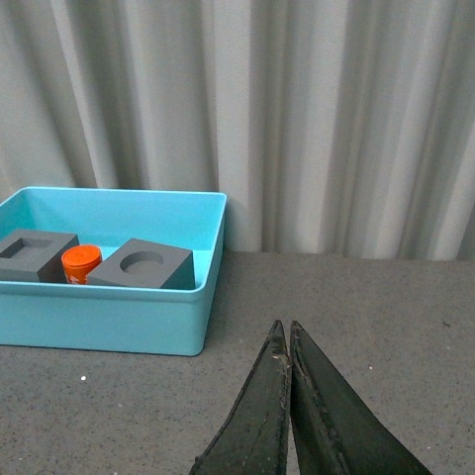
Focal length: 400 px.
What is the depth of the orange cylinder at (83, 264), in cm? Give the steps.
Physical size: about 4.1 cm
Edge pixels: (62, 264), (99, 264)
Size in the image = 99 - 62 = 37 px
Depth = focal length * physical size / size in the image = 400 * 4.1 / 37 = 44.3 cm
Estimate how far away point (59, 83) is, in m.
0.546
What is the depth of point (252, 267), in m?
0.597
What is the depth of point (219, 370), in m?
0.424
